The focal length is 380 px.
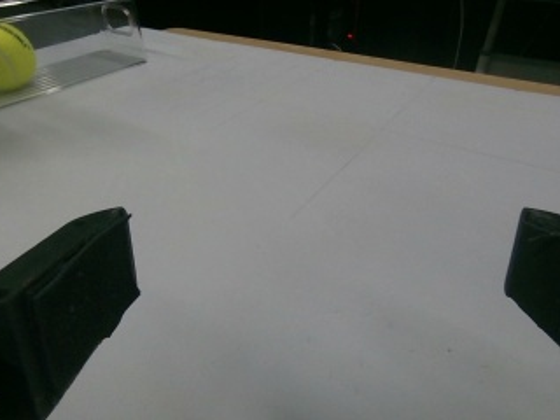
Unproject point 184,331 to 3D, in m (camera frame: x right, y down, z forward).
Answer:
(-0.040, 0.051, 0.160)

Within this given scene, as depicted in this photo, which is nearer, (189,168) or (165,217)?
(165,217)

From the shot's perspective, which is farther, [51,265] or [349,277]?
[349,277]

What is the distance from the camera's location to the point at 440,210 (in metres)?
0.22

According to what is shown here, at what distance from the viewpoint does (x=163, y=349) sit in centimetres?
15.3

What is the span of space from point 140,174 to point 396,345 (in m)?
0.20

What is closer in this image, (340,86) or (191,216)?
(191,216)

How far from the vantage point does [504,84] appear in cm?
40.7

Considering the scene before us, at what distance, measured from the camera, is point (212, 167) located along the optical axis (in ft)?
0.87

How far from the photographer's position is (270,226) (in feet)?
0.70

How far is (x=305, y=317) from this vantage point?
0.16 metres

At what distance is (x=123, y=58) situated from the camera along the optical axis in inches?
17.43

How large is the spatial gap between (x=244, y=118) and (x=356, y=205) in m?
0.15

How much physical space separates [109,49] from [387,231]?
0.38 m

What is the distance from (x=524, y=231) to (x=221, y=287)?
0.13 meters

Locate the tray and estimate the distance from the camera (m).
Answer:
(79, 70), 0.407 m

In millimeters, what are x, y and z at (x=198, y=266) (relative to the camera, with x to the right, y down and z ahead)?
(-40, 28, 190)

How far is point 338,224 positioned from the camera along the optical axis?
0.21 m
